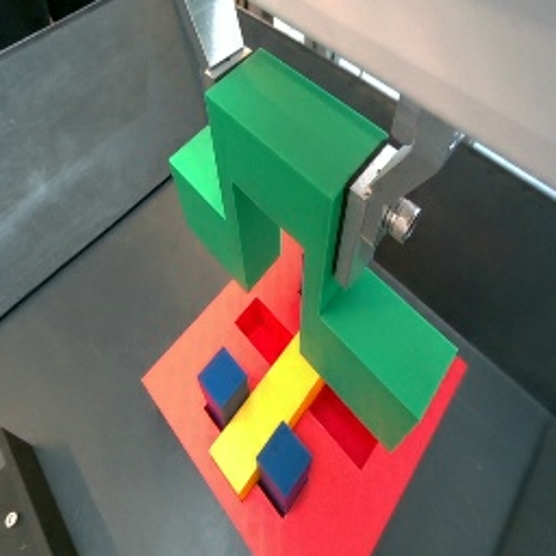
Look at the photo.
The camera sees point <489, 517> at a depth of 0.321 m.
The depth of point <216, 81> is 0.136 m.
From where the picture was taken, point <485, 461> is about 0.343 m away.
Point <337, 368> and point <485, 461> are 0.283 m apart.
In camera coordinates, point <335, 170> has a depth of 0.108 m.
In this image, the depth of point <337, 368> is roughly 0.161 m.
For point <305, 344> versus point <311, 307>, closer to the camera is point <311, 307>.
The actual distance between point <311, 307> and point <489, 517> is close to 0.305 m.
